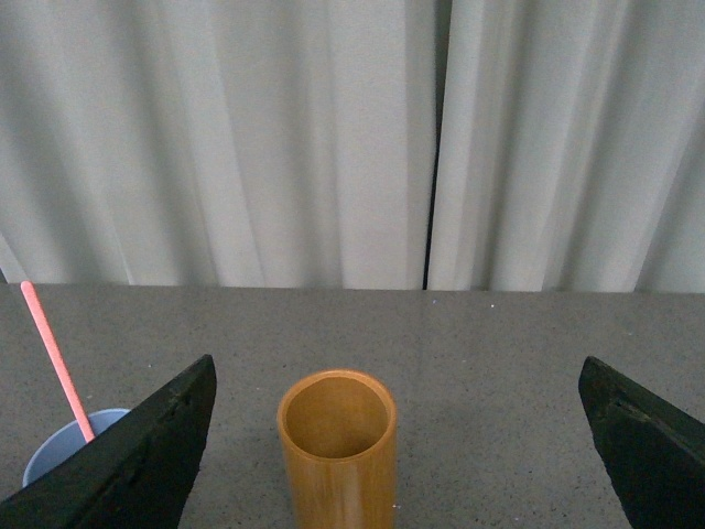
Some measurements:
**Question:** Of the holder at <336, 445> and the spot at pixel <546, 441>, which sits deeper in the scene?
**Answer:** spot at pixel <546, 441>

**Question:** If I'm looking through this camera, how far away is the spot at pixel <349, 238> in inches?
**Answer:** 24.9

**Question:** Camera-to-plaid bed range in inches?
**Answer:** no plaid bed in view

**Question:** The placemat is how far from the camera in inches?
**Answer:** placemat not visible

**Question:** Give the pixel coordinates of the blue cup.
**Answer:** <69, 434>

**Question:** Where in the image can you see the chopstick?
**Answer:** <55, 357>

**Question:** Report the depth value at the spot at pixel <235, 164>. I need it in inches.
**Answer:** 22.2

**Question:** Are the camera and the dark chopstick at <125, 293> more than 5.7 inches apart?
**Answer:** no dark chopstick in view

